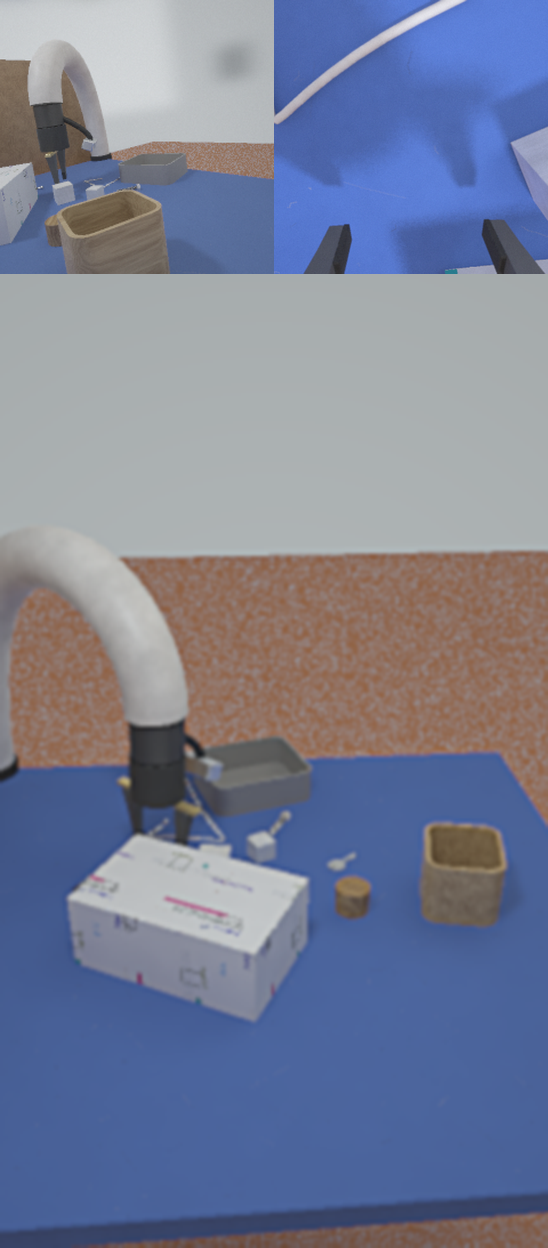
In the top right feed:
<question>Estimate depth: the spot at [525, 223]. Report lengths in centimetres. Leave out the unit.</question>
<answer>13.5</answer>
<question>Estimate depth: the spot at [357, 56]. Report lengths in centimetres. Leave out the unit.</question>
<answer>9.4</answer>
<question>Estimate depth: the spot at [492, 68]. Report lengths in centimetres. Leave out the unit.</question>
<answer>10.0</answer>
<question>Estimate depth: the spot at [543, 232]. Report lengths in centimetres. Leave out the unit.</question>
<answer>13.8</answer>
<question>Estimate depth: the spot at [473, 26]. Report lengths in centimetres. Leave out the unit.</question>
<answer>9.4</answer>
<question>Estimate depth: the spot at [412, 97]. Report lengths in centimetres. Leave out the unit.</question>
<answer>10.5</answer>
